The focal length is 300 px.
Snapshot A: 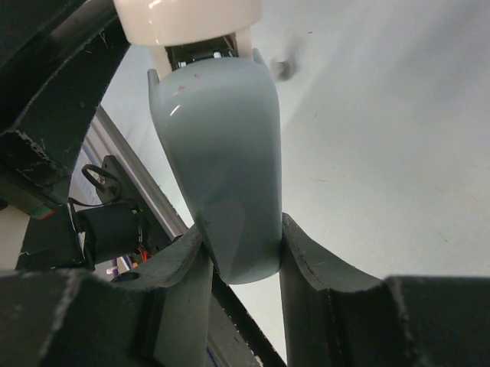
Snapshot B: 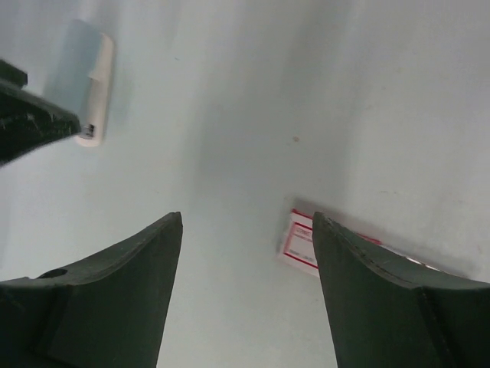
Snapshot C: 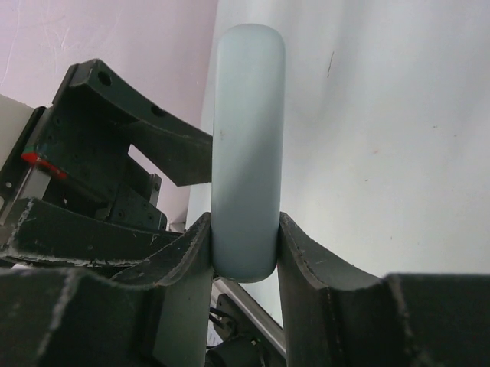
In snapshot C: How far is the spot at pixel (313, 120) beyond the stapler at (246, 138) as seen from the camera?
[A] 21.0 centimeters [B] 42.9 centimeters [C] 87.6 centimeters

A

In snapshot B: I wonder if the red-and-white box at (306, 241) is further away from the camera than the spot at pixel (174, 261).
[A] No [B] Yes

B

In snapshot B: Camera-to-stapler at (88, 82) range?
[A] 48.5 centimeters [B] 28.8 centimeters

B

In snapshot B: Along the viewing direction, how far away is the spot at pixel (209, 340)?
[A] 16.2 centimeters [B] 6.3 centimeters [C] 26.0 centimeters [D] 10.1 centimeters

C

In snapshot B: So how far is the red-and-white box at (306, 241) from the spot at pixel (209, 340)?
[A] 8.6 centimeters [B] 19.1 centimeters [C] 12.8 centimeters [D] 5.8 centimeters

C

